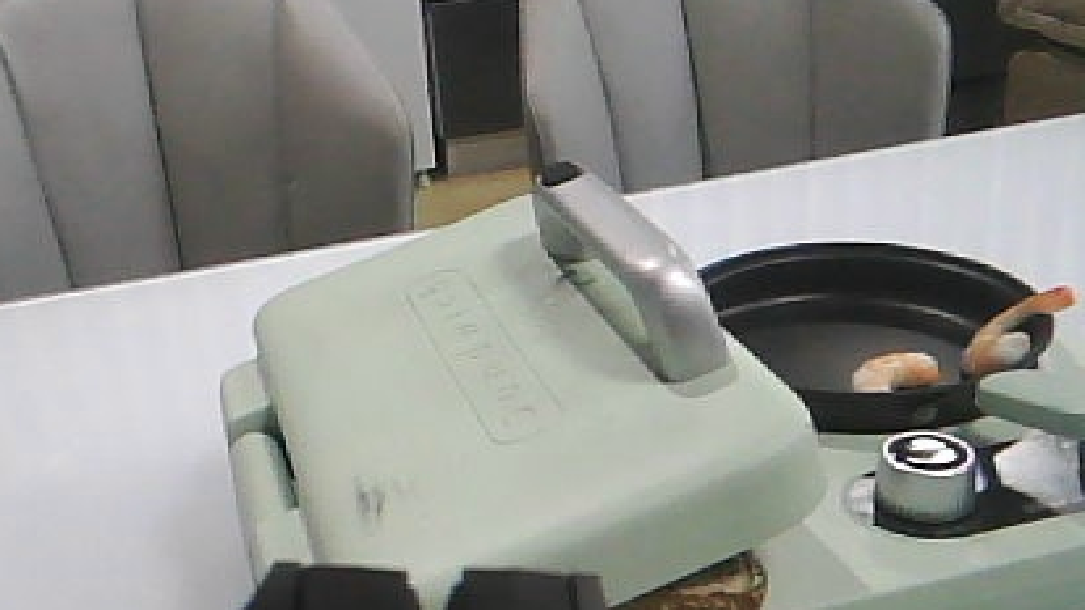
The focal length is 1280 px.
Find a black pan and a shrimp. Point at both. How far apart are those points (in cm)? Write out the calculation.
Black pan: at (816, 307), depth ~ 63.6 cm
Shrimp: at (887, 373), depth ~ 55.0 cm
Gap across the image ~ 3.3 cm
Depth gap = 63.6 - 55.0 = 8.6 cm
Distance = sqrt(gap across the image**2 + depth gap**2) = sqrt(3.3**2 + 8.6**2) = 9.2 cm
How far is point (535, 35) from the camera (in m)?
1.315
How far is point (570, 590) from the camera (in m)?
0.115
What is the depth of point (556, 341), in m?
0.477
